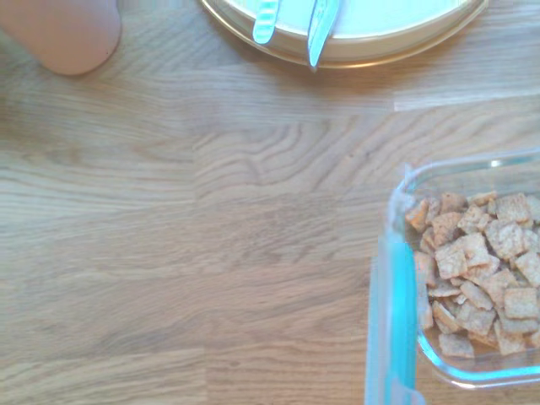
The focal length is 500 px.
What's the camera's distance to pixel column 355, row 242, in centimeters? Round it.
Answer:
about 35 cm
What's the camera's distance to pixel column 293, row 313, in centimeters? Round it.
Answer:
about 35 cm
What's the camera's distance to pixel column 9, row 345, in centimeters? Round it.
Answer:
about 36 cm
What's the camera's distance to pixel column 447, row 229, in centimeters? Round it.
Answer:
about 33 cm
What's the camera's distance to pixel column 387, row 110, in centimeters? Round it.
Answer:
about 37 cm
What's the camera's distance to pixel column 137, row 163, in centimeters? Round it.
Answer:
about 38 cm
Give me the range from the camera to pixel column 468, row 382. [centimeters] Round it.
Answer:
about 29 cm
